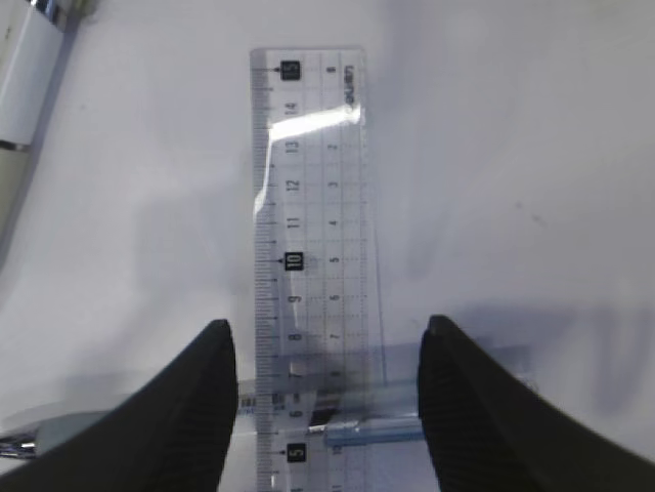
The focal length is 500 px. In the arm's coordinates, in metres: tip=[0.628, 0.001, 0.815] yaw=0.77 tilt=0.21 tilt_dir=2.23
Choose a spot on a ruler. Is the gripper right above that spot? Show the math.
Ruler: pixel (309, 257)
Spot straight below the gripper: (322, 306)
Offset right in the image: about -0.003 m
Offset up in the image: about 0.013 m
Image right, in the arm's axes = (cos(yaw), sin(yaw)) = (cos(0.77), sin(0.77)) = (0.718, 0.696)
Image up, in the arm's axes = (-sin(yaw), cos(yaw)) = (-0.696, 0.718)
Move = offset right * image right + offset up * image up = -0.003 * (0.718, 0.696) + 0.013 * (-0.696, 0.718) = (-0.011, 0.007) m
Goal = tip + move = (0.628, 0.001) + (-0.011, 0.007) = (0.617, 0.008) m
Length of the move = sqrt((-0.011)^2 + 0.007^2) = 0.013 m
Lined up (within 0.02 m)? 0.013 < 0.02, so yes
